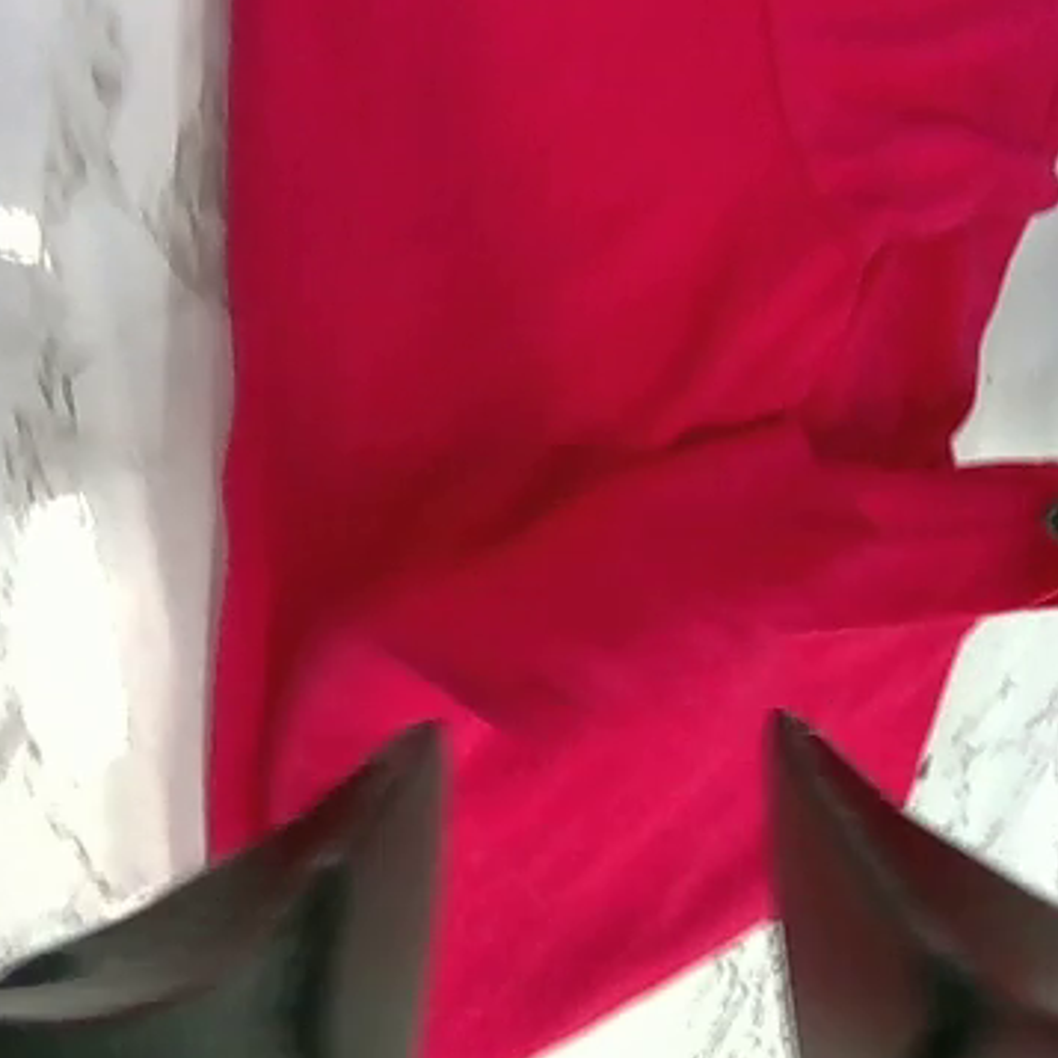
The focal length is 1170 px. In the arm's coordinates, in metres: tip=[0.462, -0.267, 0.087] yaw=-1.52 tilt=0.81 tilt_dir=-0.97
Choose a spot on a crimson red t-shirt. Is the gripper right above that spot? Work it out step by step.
Crimson red t-shirt: pixel (638, 185)
Where the gripper would land: (345, 569)
Offset right in the picture: about 0.066 m
Offset up in the picture: about 0.054 m
Picture right, in the arm's axes = (cos(yaw), sin(yaw)) = (cos(-1.52), sin(-1.52)) = (0.051, -0.999)
Picture up, in the arm's axes = (-sin(yaw), cos(yaw)) = (0.999, 0.051)
Move = offset right * picture right + offset up * picture up = 0.066 * (0.051, -0.999) + 0.054 * (0.999, 0.051) = (0.057, -0.063) m
Goal = tip + move = (0.462, -0.267) + (0.057, -0.063) = (0.519, -0.330) m
Length of the move = sqrt(0.057^2 + (-0.063)^2) = 0.085 m
Lined up (within 0.02 m)? 0.085 >= 0.02, so no
